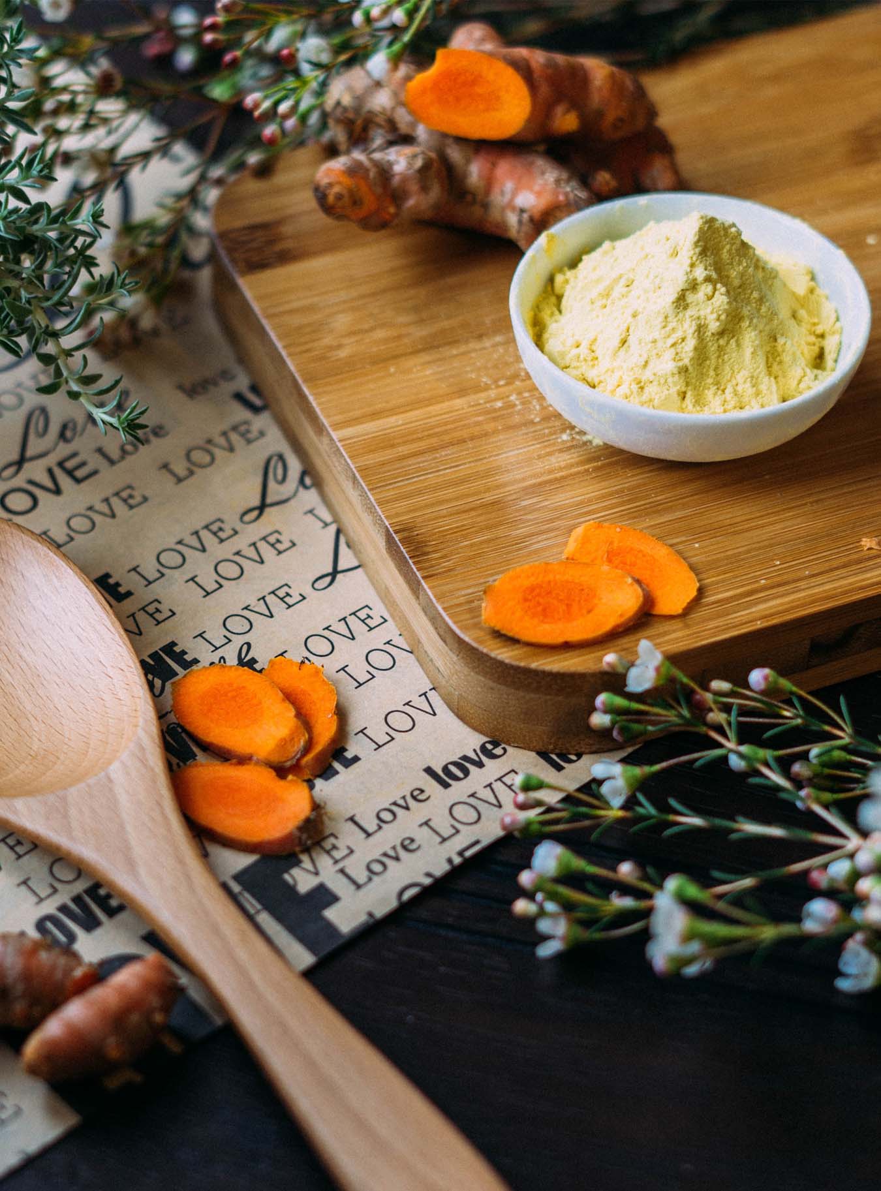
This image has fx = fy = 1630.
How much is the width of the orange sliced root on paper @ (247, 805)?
about 1.9 centimetres

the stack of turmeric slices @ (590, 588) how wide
about 2.6 centimetres

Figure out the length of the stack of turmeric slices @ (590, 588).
about 4.8 centimetres

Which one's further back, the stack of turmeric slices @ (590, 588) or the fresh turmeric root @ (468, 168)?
the fresh turmeric root

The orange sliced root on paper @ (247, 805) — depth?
about 36.4 centimetres

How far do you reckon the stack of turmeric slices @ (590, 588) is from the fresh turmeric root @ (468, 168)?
about 14.1 centimetres

